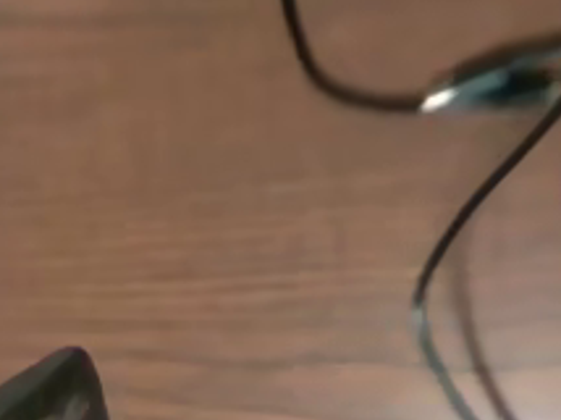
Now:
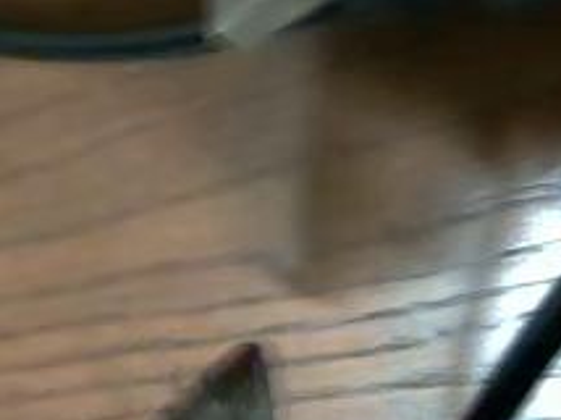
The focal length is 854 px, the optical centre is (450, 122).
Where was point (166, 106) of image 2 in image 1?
[400, 132]
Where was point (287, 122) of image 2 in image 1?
[435, 142]
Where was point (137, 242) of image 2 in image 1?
[373, 177]
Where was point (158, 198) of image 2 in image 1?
[386, 162]
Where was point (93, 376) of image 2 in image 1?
[336, 228]
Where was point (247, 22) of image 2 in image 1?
[436, 107]
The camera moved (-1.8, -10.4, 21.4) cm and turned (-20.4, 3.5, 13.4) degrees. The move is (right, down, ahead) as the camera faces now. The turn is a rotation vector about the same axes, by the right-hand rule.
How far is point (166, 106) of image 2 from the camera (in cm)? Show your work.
Match in image 1: (400, 132)
Lens distortion: small
With the camera's turn undone = (400, 132) rotated by (20.4, -3.5, -13.4) degrees = (309, -163)
Parallax in y = -163 − 106 = -269 px
Pixels from centre = -163 − 122 = -285 px
Depth = (focal length × move down − pixels from centre × move ahead) / parallax = (854 × (-10.4) − (-285) × 21.4) / (-269) = (-8881.6 − (-6099)) / (-269) = -2782.6 / (-269) = 10.3 cm
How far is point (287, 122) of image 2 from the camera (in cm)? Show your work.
Match in image 1: (435, 142)
Lens distortion: small
With the camera's turn undone = (435, 142) rotated by (20.4, -3.5, -13.4) degrees = (348, -161)
Parallax in y = -161 − 122 = -283 px
Pixels from centre = -161 − 122 = -283 px
Depth = (focal length × move down − pixels from centre × move ahead) / parallax = (854 × (-10.4) − (-283) × 21.4) / (-283) = (-8881.6 − (-6056.2)) / (-283) = -2825.4 / (-283) = 10.0 cm
